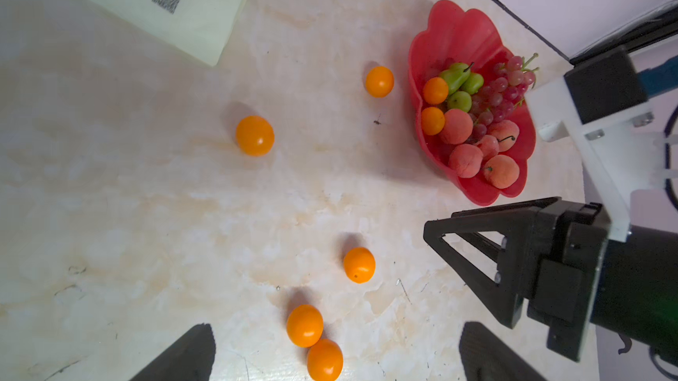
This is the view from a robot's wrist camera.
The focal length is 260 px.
Input: If this shot were printed on clear film and looked at from the front, would the orange ball @ (x=324, y=355) appear on the right or left of the QR code @ (x=166, y=0)?
Output: right
Input: To widen the gap between the QR code @ (x=166, y=0) and the orange ball @ (x=324, y=355) by nudging only the orange ball @ (x=324, y=355), which side of the orange ball @ (x=324, y=355) do you touch, right or left, in the camera's view?
Output: left
